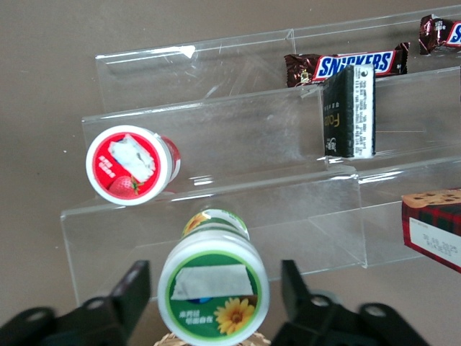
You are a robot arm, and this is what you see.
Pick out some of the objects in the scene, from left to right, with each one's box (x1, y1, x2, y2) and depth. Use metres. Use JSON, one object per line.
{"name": "clear acrylic display shelf", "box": [61, 68, 461, 303], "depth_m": 0.282}
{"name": "red white plastic bottle", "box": [86, 125, 181, 205], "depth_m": 0.184}
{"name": "clear acrylic display shelf", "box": [96, 5, 461, 112], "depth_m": 0.353}
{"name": "green white plastic bottle", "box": [158, 209, 269, 346], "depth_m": 0.130}
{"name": "Snickers chocolate bar", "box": [285, 43, 409, 87], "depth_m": 0.319}
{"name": "red plaid cookie box", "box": [402, 189, 461, 272], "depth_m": 0.185}
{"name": "Snickers chocolate bar", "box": [419, 14, 461, 55], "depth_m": 0.317}

